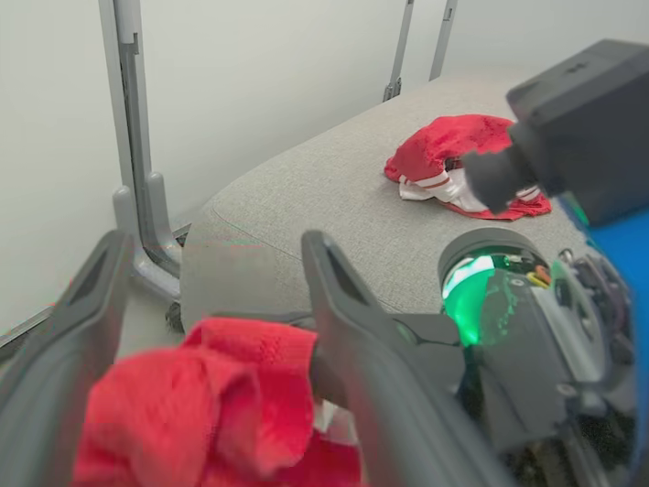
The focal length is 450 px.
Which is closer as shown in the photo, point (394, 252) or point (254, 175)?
point (394, 252)

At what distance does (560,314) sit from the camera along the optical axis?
14.8 centimetres

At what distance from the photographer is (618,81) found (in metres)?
0.094

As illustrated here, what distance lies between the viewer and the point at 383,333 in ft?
0.251

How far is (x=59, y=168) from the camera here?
62.9 cm

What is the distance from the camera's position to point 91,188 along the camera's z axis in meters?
0.698

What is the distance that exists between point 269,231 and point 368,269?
0.124 meters

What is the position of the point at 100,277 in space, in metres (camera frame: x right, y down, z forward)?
(-0.044, 0.007, 0.083)

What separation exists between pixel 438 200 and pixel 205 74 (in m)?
0.525

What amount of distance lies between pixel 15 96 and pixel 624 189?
0.664 metres

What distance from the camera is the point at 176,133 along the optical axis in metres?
0.825

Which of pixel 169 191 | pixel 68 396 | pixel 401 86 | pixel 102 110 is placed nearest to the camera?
pixel 68 396

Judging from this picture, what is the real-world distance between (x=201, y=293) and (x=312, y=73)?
0.761 m

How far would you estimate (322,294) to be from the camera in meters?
0.086

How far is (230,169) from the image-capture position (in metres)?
1.018

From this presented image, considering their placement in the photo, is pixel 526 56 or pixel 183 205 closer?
pixel 183 205

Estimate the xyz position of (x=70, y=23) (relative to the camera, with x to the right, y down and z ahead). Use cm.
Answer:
(-35.3, -31.3, 55.4)

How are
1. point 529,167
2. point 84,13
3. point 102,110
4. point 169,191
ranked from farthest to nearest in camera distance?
point 169,191, point 102,110, point 84,13, point 529,167

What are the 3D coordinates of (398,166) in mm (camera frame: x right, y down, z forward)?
(85, -92, 548)

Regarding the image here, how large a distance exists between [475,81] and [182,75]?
65.9cm

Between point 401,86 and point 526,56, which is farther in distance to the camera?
point 401,86

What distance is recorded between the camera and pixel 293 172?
61.7 cm

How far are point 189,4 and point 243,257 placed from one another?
495 mm
